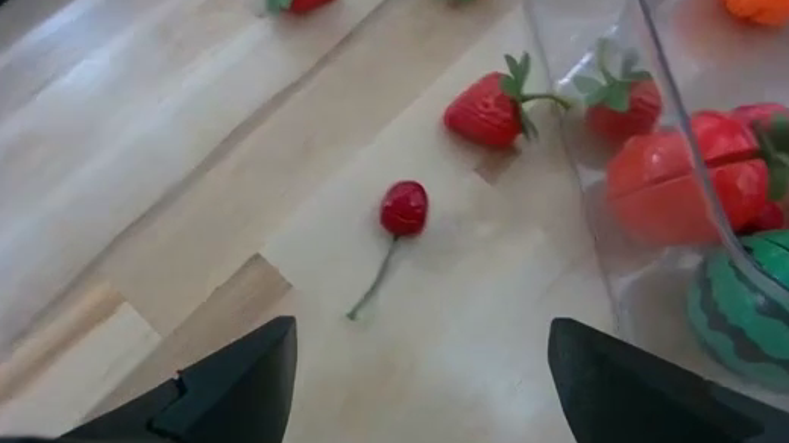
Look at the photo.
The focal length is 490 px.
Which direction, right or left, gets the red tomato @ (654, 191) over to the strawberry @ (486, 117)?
left

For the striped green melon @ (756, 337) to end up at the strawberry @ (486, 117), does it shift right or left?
left

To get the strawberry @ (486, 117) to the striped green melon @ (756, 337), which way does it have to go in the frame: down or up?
down

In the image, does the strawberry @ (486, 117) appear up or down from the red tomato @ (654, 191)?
up

